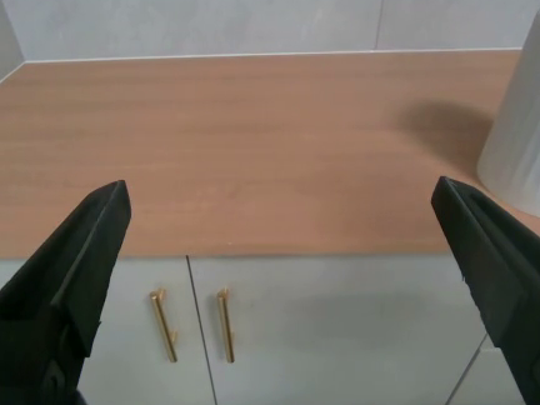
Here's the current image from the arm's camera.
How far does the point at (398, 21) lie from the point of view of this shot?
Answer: 83.3 cm
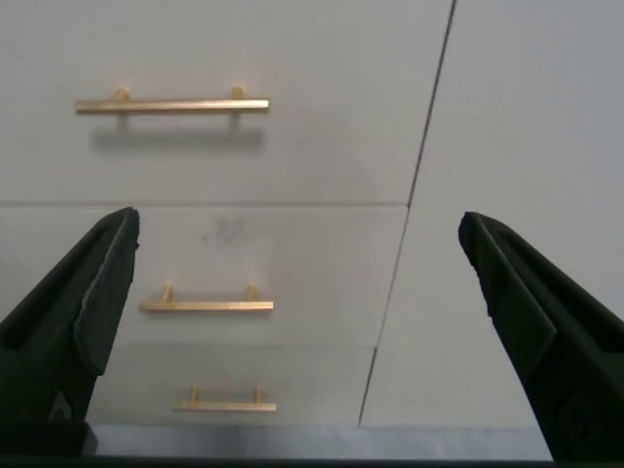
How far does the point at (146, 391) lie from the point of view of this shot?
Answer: 61.9 cm
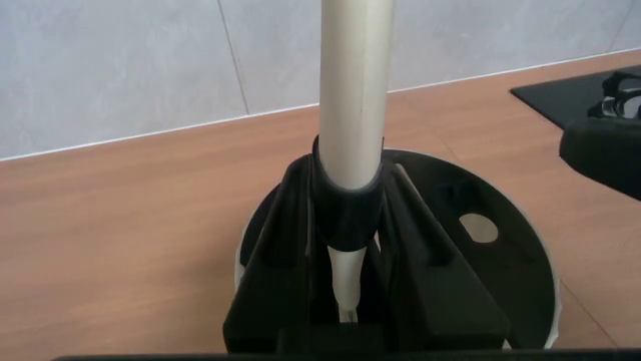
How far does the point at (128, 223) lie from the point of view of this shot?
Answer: 42.4 cm
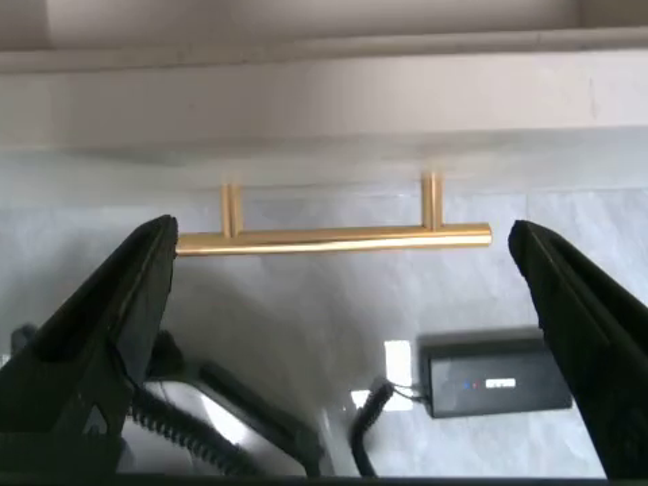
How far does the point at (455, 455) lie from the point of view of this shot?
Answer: 62.3 cm
